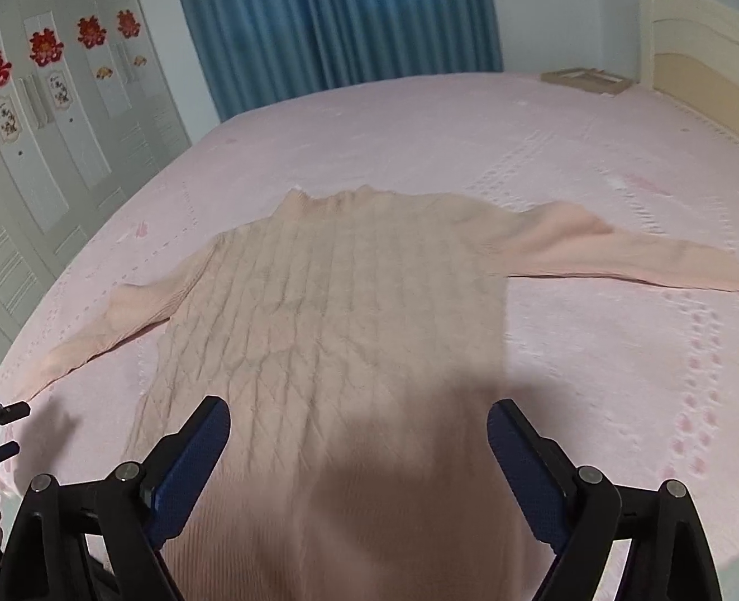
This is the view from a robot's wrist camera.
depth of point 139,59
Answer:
Depth: 1470 millimetres.
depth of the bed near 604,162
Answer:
Depth: 491 millimetres.
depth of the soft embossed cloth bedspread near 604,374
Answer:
Depth: 226 millimetres.
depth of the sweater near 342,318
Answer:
Depth: 317 millimetres.
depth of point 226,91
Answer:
Depth: 1830 millimetres.
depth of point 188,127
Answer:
Depth: 2046 millimetres.
